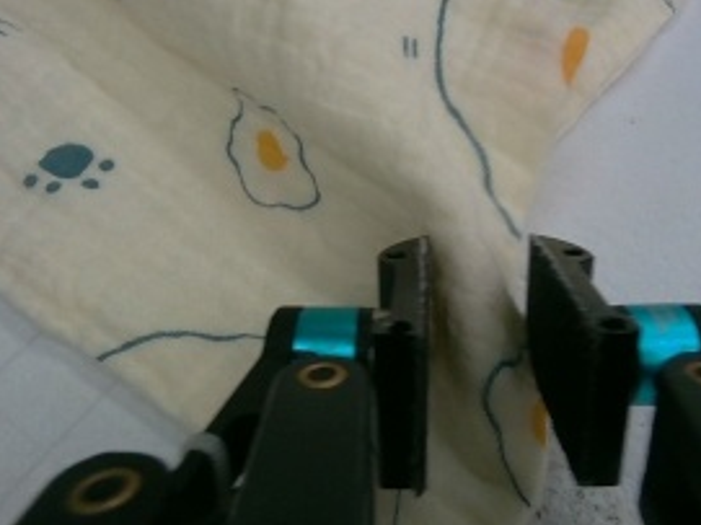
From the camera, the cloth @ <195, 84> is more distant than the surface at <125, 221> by 27 millimetres.
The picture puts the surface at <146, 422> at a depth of 105 millimetres.
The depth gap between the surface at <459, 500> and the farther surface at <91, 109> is 51 millimetres.
